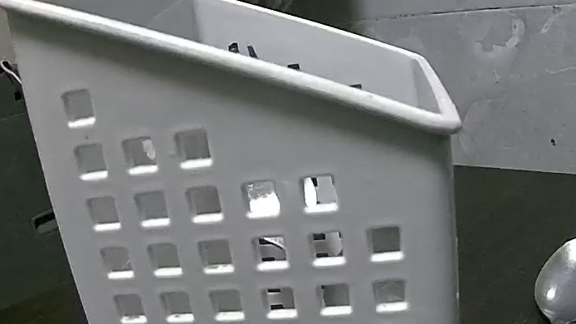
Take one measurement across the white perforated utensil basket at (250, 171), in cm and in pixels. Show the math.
Actual size ≈ 6.7 cm
Edge pixels: (67, 252), (455, 252)
Size in pixels = 455 - 67 = 388 px
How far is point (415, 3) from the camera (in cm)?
54.5
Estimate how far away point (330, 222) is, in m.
0.098
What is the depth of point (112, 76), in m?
0.094
